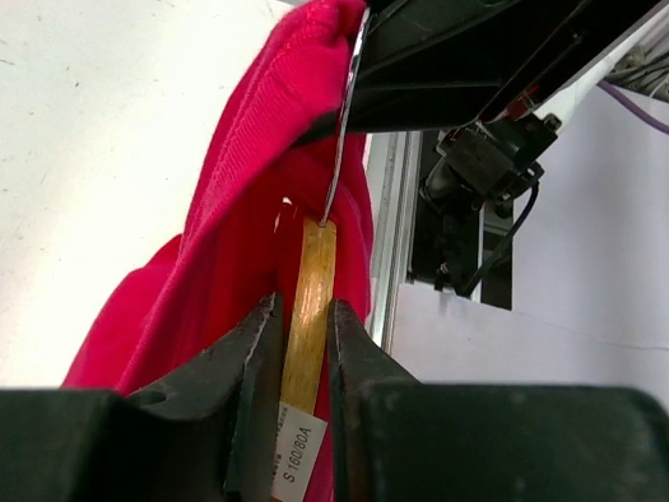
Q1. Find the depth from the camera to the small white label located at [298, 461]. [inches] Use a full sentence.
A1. Seen from the camera, the small white label located at [298, 461] lies at a depth of 5.0 in.

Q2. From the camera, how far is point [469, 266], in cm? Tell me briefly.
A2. The camera sees point [469, 266] at a depth of 50.0 cm.

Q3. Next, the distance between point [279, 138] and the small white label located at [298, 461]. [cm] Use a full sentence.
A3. Between point [279, 138] and the small white label located at [298, 461], the distance is 8.2 cm.

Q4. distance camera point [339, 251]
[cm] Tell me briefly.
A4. The depth of point [339, 251] is 16.0 cm.

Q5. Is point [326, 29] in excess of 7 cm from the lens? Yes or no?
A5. Yes

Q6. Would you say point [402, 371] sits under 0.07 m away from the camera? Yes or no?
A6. No

